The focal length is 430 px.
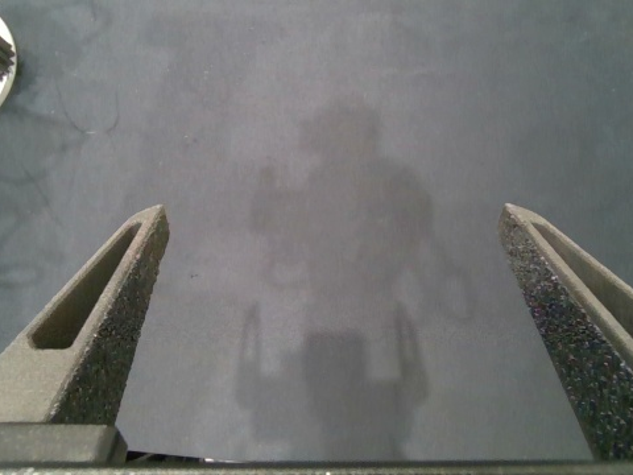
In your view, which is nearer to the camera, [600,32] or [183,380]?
[183,380]

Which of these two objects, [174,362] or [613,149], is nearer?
[174,362]

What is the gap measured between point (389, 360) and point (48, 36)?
15.34 inches

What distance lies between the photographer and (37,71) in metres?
0.350

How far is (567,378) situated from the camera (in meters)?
0.095

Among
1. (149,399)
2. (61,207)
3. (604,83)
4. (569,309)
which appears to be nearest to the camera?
(569,309)

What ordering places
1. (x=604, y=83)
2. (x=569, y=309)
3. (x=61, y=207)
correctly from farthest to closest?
(x=604, y=83) > (x=61, y=207) > (x=569, y=309)

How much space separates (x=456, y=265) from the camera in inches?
12.67

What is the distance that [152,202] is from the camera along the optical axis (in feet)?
1.079

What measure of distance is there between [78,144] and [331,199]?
21.1 centimetres

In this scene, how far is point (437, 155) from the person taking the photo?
33.8 cm

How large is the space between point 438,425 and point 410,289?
0.095 metres

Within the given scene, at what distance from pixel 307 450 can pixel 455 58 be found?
1.056 ft

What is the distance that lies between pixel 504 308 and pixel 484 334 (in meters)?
0.024

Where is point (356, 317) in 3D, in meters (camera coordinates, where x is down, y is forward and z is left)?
(0.058, 0.314, -0.029)

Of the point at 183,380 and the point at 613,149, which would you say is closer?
the point at 183,380

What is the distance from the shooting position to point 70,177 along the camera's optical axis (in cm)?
33.2

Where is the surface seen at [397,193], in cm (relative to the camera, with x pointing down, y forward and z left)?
(-3.4, 33.2, -6.1)

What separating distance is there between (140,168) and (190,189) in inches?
1.78

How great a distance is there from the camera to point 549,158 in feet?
1.110

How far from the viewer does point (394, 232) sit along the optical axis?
1.070ft

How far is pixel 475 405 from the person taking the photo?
11.94 inches

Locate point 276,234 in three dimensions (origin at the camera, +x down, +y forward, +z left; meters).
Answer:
(-0.003, 0.325, 0.031)
